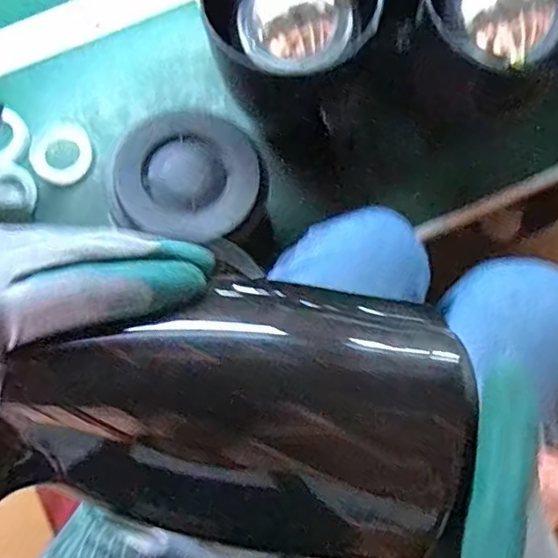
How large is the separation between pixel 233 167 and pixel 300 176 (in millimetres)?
108

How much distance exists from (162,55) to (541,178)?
401 mm

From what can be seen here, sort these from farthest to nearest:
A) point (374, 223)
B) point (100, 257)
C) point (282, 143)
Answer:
point (282, 143) > point (374, 223) > point (100, 257)

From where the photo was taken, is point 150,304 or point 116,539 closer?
point 150,304

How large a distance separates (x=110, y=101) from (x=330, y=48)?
0.841ft

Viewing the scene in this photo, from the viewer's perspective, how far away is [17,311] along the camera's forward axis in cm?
22.4

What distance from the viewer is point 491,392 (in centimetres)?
24.2

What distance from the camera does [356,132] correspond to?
1.780 ft

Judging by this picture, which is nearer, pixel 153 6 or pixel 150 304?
pixel 150 304

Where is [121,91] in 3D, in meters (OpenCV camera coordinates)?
(-0.161, -0.190, 0.596)

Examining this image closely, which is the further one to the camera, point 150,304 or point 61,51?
point 61,51

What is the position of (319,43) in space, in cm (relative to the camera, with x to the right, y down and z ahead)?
(3.1, -17.8, 44.3)

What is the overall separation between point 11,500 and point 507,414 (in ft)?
1.669

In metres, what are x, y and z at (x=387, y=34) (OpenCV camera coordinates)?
(0.094, -0.210, 0.504)

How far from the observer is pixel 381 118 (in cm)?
54.2

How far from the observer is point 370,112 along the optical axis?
1.762ft

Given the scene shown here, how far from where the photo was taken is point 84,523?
1.508 feet

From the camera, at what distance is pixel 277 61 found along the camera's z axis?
44.5 cm

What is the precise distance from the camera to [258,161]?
18.11 inches

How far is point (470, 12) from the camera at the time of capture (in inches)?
17.30

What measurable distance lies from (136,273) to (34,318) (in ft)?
0.138

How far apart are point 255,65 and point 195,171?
91mm

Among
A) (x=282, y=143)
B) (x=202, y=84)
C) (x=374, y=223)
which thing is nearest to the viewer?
(x=374, y=223)
